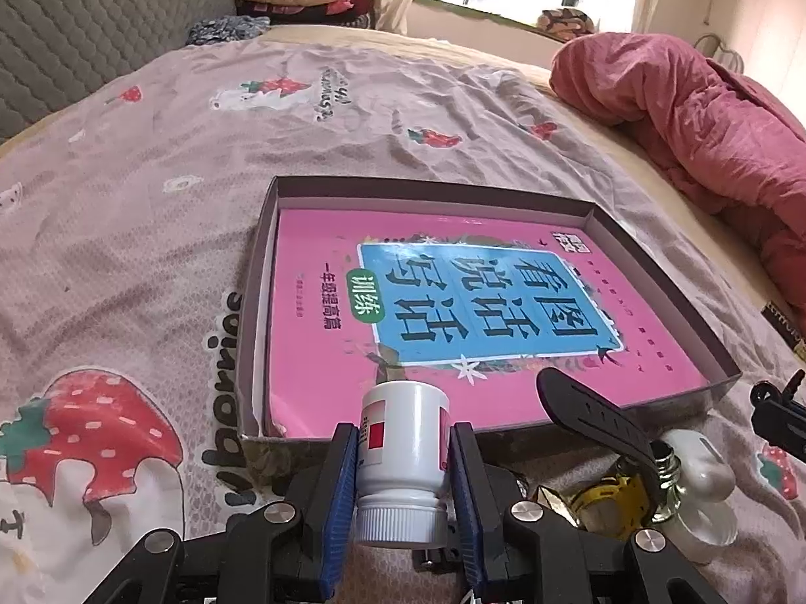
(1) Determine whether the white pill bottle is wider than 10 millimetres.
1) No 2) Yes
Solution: 2
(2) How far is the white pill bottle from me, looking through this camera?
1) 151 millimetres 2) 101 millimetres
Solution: 2
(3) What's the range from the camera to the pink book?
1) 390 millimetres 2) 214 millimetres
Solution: 2
